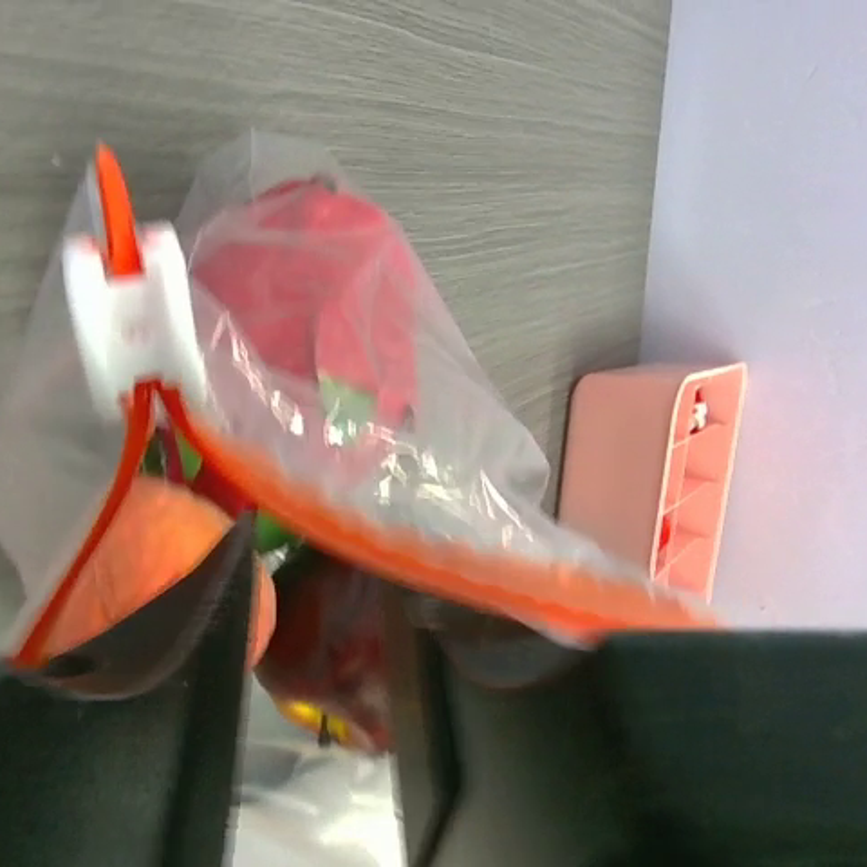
distance gripper fingertips→the dark fruit at pixel (326, 660)?
Around 10.7 centimeters, I'd say.
